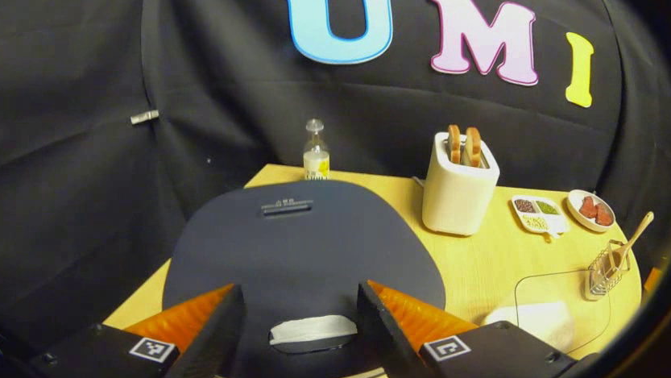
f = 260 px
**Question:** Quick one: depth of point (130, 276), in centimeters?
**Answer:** 65.4 centimeters.

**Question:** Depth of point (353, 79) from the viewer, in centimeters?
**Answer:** 62.9 centimeters.

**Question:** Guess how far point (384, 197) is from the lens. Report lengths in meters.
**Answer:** 0.612 meters.

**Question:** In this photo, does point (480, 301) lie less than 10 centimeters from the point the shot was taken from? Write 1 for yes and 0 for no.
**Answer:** 0

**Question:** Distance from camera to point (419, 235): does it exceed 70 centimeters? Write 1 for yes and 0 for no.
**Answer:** 0

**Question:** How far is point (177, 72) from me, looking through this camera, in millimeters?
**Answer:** 636 millimeters.

